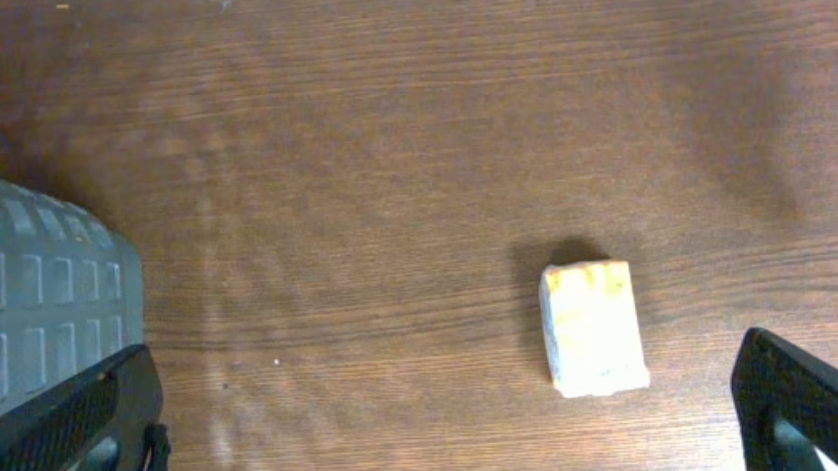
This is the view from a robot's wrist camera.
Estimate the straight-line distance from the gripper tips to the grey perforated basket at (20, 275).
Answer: 0.235 meters
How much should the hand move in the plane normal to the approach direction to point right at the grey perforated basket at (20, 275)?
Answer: 0.185 meters left and 0.071 meters down
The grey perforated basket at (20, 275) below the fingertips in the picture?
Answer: no
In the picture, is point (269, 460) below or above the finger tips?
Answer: below
